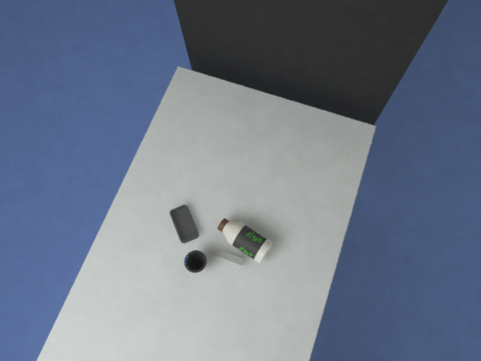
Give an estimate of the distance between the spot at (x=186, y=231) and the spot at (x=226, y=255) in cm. 11.0 centimeters
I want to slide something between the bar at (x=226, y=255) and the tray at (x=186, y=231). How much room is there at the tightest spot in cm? 5.0 centimeters
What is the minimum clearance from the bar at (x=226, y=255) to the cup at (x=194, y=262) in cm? 2.2 centimeters
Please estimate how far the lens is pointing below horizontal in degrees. 70 degrees
